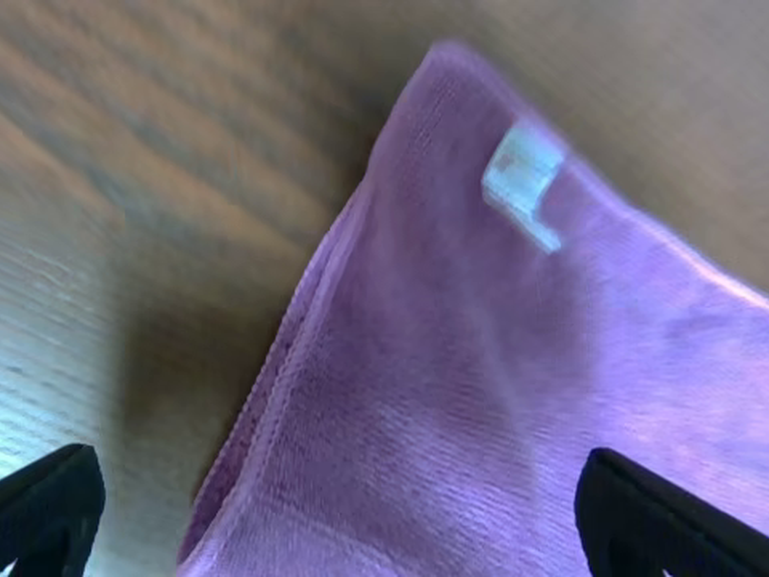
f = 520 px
How far forward, along the gripper's axis, is the cloth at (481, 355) from the tips of the jaws? Reply in plain English.
Answer:
69 millimeters ahead.
Right or left: which way to slide the gripper toward the cloth? Reply in plain English.
Answer:
The answer is right.
